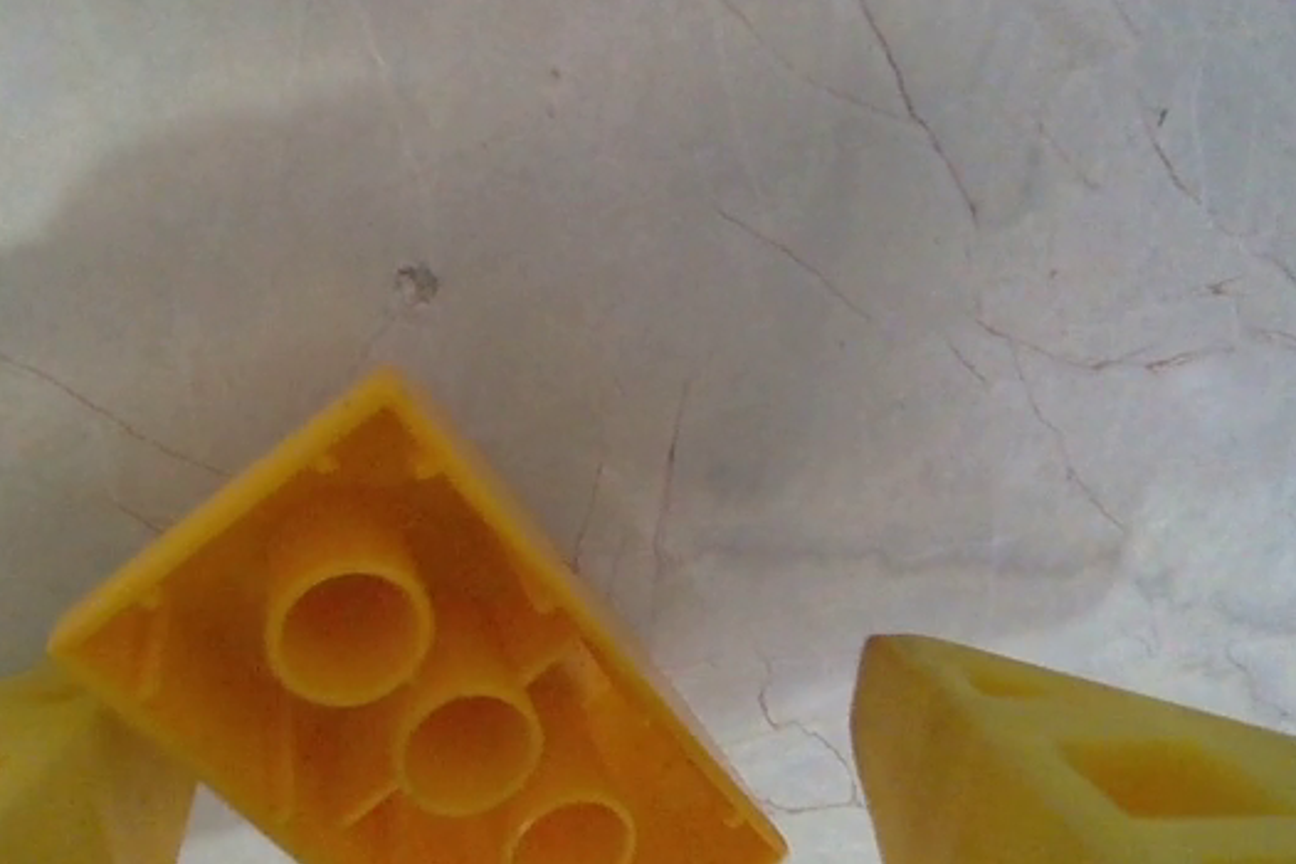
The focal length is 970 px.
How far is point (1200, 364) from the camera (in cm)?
12.2
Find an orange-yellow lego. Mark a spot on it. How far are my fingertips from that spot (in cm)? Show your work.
Where the fingertips would meet: pixel (525, 690), depth ~ 9.3 cm
Orange-yellow lego: pixel (359, 640), depth ~ 8.4 cm
Forward = object depth - fingertip depth = 8.4 - 9.3 = -0.9 cm
Right of the fingertips ~ -1.4 cm
Down from the fingertips ~ -0.8 cm
Distance = sqrt(forward**2 + right**2 + down**2) = sqrt((-0.9)**2 + (-1.4)**2 + (-0.8)**2) = 1.8 cm
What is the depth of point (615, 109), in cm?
9.3
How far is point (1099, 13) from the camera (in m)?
0.104
